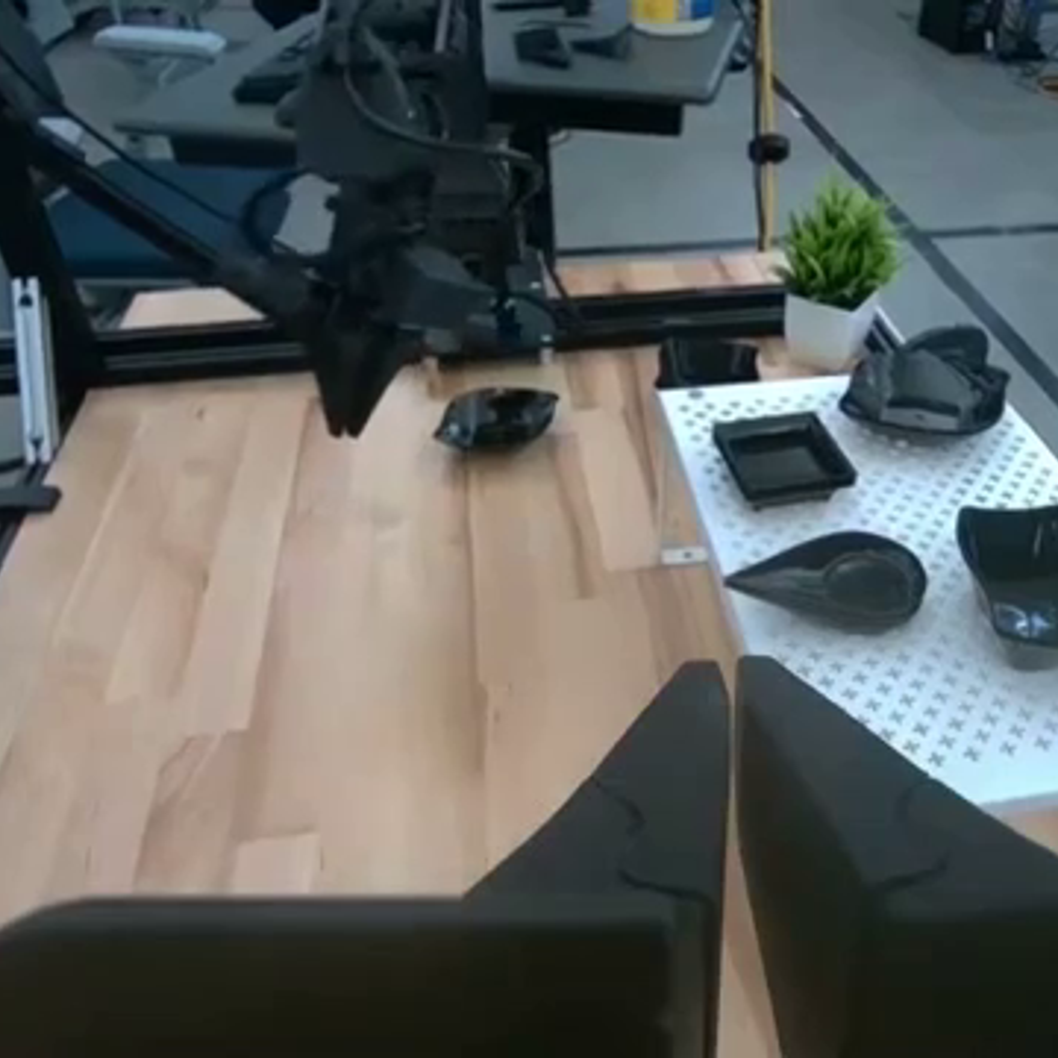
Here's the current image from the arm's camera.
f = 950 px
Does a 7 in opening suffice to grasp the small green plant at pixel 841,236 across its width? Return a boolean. true
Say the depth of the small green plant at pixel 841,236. The small green plant at pixel 841,236 sits about 81.1 cm away.
